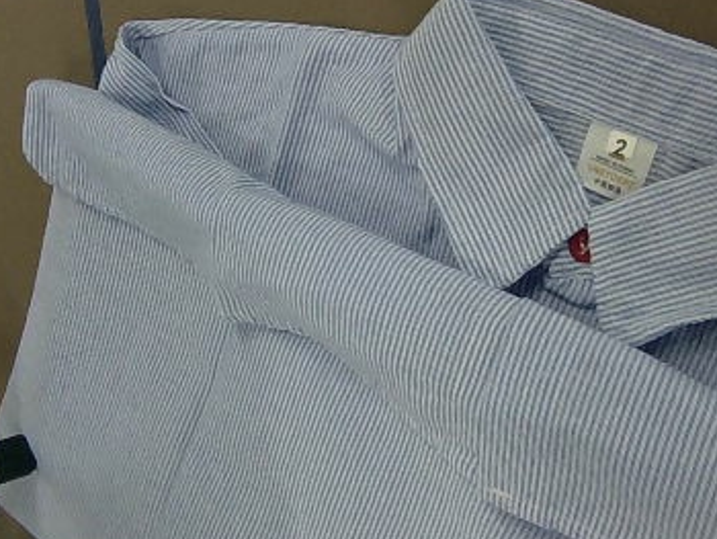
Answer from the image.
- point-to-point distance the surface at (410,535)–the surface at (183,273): 15.7 cm.
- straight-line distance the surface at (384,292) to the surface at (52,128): 19.7 cm.
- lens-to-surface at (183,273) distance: 44.4 cm.
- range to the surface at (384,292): 35.2 cm.
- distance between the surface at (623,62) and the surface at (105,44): 26.6 cm.
